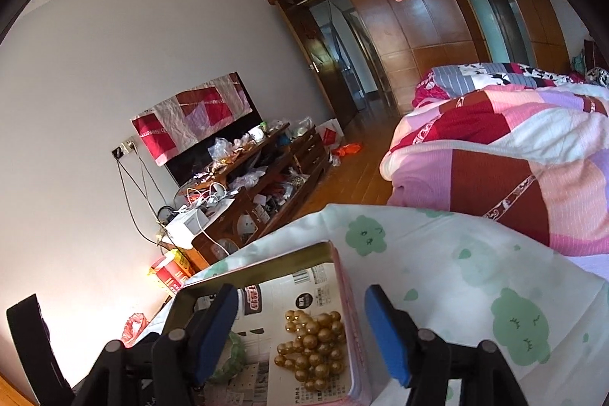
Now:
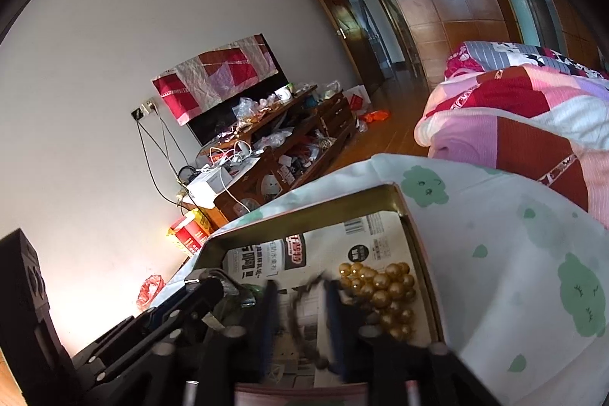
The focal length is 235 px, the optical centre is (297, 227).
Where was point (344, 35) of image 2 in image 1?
[317, 69]
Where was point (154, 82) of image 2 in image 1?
[134, 122]
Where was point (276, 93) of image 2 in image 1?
[250, 132]
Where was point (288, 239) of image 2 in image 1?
[246, 289]
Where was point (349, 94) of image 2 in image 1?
[322, 128]
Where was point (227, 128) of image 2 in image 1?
[203, 169]
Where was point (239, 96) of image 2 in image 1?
[215, 136]
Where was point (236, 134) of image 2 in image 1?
[212, 175]
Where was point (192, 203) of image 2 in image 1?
[171, 244]
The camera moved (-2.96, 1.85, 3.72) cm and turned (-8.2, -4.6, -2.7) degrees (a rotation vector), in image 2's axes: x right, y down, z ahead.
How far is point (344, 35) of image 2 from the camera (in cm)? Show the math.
In image 1: (317, 69)
Lens distortion: too large to triangulate
Estimated depth ≈ 212.8 cm
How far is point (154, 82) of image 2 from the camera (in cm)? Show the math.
In image 1: (134, 122)
Lens distortion: too large to triangulate
Estimated depth ≈ 90.8 cm
